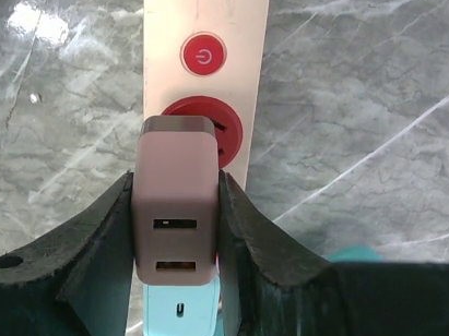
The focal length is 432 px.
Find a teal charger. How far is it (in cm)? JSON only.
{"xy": [181, 313], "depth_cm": 16.2}
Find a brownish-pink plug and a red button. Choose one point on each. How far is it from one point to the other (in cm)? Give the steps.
Brownish-pink plug: at (175, 167), depth ≈ 13.0 cm
Red button: at (204, 54), depth ≈ 16.1 cm
Difference across the image ≈ 4.1 cm
Depth difference = 16.1 - 13.0 = 3.1 cm
Distance = √(difference across the image² + depth difference²) = √(4.1² + 3.1²) = 5.1 cm
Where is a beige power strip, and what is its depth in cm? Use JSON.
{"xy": [205, 2], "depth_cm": 15.4}
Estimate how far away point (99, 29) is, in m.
0.185
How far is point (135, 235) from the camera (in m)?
0.126
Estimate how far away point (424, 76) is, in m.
0.204
